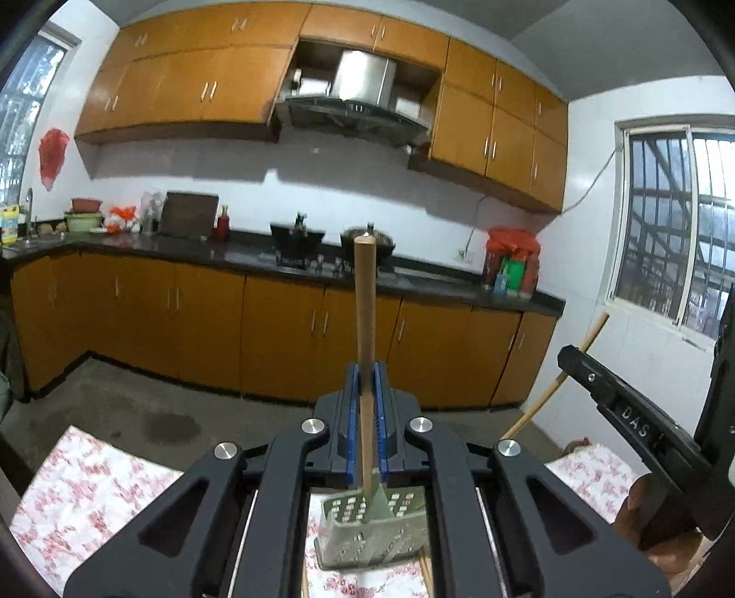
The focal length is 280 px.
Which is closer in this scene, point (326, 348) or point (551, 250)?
point (326, 348)

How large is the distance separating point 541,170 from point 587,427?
172.4 cm

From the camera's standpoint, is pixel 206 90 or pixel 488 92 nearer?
pixel 206 90

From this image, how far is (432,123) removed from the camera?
1407mm

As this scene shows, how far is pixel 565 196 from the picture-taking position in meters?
1.631

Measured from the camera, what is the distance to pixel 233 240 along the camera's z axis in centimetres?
168.6

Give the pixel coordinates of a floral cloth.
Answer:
[87, 488]

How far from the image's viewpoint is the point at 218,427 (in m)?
1.154

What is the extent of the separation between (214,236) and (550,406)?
253.5cm

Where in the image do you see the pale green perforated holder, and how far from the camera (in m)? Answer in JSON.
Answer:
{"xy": [354, 534], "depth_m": 0.192}

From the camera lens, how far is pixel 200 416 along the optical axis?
1175mm

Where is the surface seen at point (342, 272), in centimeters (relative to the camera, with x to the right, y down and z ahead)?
(-11.9, -13.4, 142.1)

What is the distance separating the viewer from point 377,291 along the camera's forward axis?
136.4 centimetres

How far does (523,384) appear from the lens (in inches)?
68.39

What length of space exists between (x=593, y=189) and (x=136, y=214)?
126.15 inches

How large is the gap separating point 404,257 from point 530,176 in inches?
42.27

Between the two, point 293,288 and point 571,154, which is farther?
point 571,154

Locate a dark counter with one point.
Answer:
(230, 253)

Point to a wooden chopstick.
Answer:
[365,299]

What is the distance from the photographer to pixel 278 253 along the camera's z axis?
153.2cm

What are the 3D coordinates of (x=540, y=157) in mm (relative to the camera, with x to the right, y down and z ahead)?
(1224, -990, 1535)
